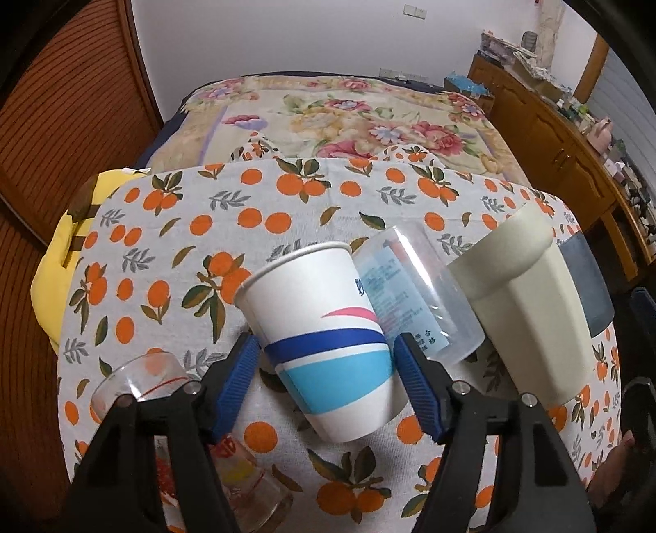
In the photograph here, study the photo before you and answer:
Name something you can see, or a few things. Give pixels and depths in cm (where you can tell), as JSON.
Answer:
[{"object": "white paper cup", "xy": [323, 335], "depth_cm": 9.3}, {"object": "grey translucent cup", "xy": [586, 282]}, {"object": "clear plastic cup", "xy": [414, 295]}, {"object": "orange-print tablecloth", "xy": [230, 213], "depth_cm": 19.3}, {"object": "cream tumbler", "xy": [529, 311], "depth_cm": 10.5}, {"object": "small printed glass", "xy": [143, 381]}]

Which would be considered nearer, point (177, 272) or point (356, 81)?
point (177, 272)

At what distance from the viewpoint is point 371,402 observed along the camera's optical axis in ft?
0.303

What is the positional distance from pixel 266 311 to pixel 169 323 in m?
0.102

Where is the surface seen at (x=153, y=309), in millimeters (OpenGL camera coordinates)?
(-127, -27, -152)

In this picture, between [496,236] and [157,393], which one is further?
[496,236]

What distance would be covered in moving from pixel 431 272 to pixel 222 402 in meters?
0.111

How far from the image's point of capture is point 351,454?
0.406 feet

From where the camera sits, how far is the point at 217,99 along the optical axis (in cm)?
73.5

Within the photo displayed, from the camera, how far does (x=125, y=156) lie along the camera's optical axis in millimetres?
591

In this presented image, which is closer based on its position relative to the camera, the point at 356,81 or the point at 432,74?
the point at 356,81

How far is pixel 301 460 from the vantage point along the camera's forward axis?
120 millimetres

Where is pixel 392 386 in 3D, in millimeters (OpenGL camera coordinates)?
(29, -50, -99)

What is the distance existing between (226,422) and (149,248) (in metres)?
0.172

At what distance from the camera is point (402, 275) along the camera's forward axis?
0.120 metres

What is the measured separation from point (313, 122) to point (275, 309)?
2.555ft

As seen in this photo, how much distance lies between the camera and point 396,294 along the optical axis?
0.120 metres

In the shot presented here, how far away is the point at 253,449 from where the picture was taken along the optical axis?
0.395 feet
